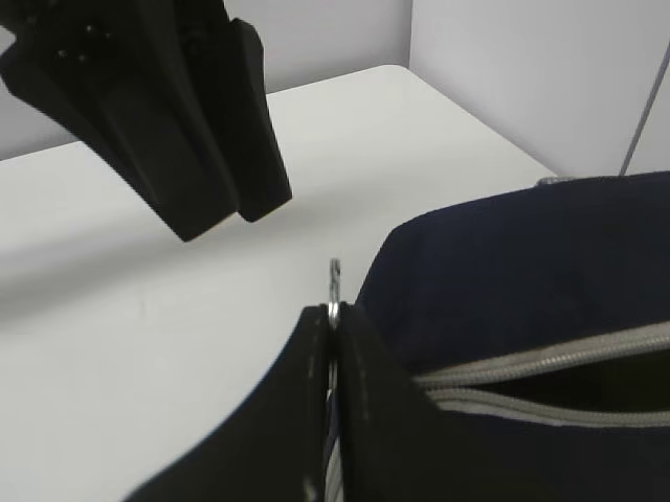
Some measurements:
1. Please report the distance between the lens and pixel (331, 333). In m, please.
0.102 m
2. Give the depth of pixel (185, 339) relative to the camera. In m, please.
0.412 m
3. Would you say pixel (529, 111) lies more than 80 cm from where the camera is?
no
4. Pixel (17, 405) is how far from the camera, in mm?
375 mm
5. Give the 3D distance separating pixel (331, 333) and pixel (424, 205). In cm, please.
43.5 cm
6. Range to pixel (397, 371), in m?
0.087 m
